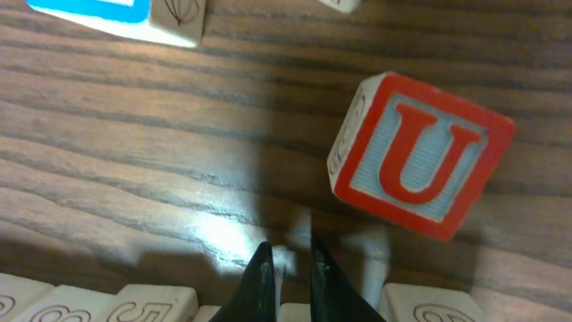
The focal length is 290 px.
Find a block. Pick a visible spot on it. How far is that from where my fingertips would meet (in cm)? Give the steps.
Where the fingertips would meet: at (282, 266), depth ~ 9.5 cm
Block: at (422, 142), depth ~ 6.2 cm
Forward = object depth - fingertip depth = 6.2 - 9.5 = -3.3 cm
Right of the fingertips ~ 3.0 cm
Down from the fingertips ~ -3.8 cm
Straight-line distance = sqrt(forward**2 + right**2 + down**2) = sqrt((-3.3)**2 + 3.0**2 + (-3.8)**2) = 5.9 cm
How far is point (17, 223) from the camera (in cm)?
11.4
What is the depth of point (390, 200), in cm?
6.6
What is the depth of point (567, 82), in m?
0.084
